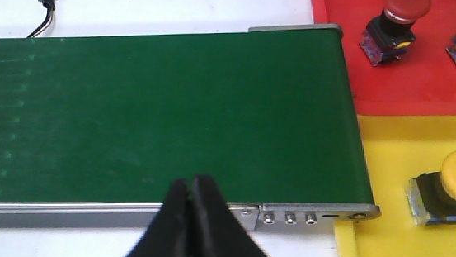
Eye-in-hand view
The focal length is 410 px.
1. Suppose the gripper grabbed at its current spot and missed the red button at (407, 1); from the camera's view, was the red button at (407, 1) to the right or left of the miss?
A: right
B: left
A
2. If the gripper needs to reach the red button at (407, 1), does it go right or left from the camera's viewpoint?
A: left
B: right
B
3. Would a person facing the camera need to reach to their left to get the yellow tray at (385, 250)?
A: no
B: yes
B
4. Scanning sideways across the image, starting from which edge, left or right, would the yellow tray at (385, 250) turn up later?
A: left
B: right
A
